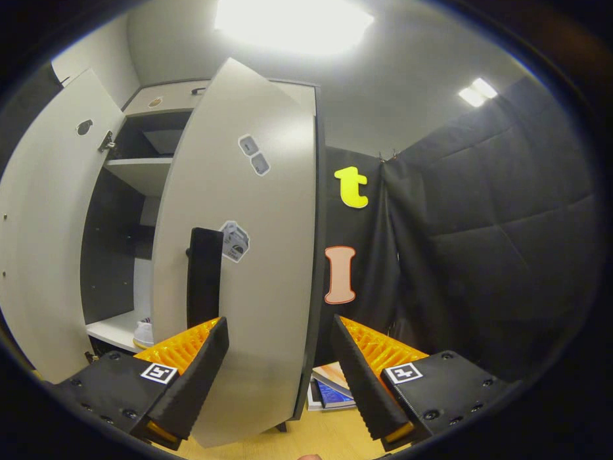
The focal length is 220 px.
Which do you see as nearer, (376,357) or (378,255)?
(376,357)

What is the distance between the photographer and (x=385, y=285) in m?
0.950

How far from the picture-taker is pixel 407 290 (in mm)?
888

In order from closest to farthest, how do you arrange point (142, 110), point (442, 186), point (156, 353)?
1. point (156, 353)
2. point (142, 110)
3. point (442, 186)

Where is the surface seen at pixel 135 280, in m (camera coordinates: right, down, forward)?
(-0.526, 0.180, 0.480)

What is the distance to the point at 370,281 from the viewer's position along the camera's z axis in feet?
3.170

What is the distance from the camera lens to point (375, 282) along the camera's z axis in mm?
969

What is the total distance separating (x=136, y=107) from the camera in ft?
1.007

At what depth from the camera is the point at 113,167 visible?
306 mm

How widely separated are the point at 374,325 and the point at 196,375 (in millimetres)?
1039

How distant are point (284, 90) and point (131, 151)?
44.5 cm

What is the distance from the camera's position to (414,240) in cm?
89.3

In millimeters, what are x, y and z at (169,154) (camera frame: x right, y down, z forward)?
(-438, -286, 544)

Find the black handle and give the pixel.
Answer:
(204, 273)

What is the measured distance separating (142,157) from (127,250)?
317mm

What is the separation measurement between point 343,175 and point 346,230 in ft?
1.064

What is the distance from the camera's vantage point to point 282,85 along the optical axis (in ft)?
1.432

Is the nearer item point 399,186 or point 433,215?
point 433,215
